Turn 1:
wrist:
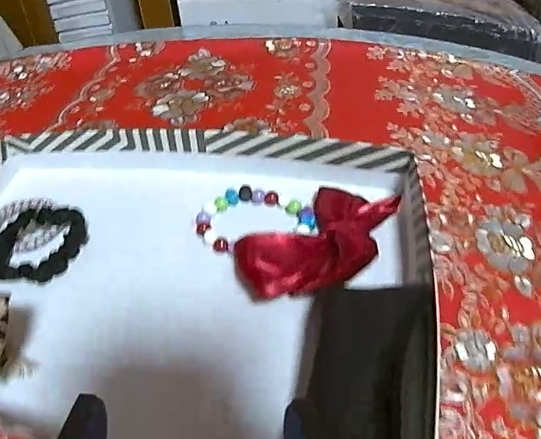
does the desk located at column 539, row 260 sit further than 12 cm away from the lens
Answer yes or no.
yes

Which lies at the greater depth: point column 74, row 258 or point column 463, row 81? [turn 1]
point column 463, row 81

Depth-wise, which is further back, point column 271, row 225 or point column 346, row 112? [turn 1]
point column 346, row 112

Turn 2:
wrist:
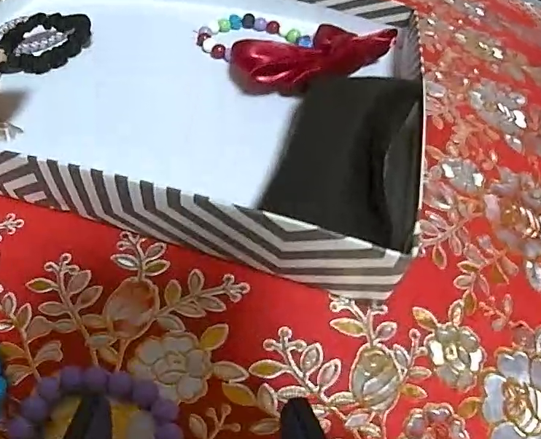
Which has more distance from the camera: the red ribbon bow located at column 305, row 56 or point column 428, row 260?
the red ribbon bow located at column 305, row 56

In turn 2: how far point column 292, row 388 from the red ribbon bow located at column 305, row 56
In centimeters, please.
18.2 cm

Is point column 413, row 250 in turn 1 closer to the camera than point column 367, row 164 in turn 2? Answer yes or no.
no

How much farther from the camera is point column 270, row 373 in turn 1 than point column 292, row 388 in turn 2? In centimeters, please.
6.2 cm

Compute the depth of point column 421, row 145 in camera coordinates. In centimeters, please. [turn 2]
18.2 cm

